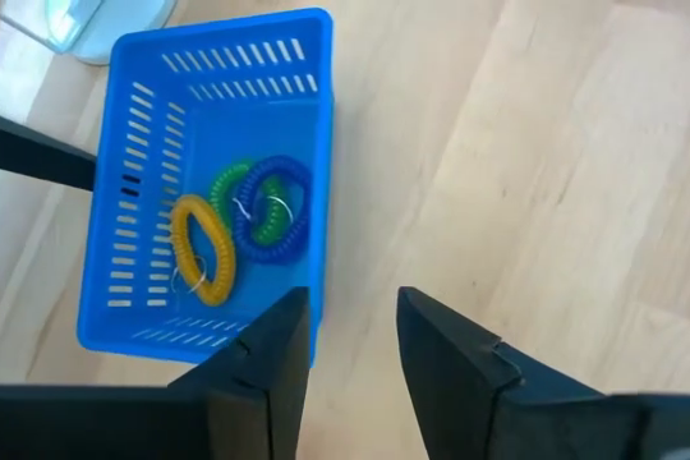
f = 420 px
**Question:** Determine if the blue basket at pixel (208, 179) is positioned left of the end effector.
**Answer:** yes

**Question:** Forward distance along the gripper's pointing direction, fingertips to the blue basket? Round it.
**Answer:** 0.14 meters

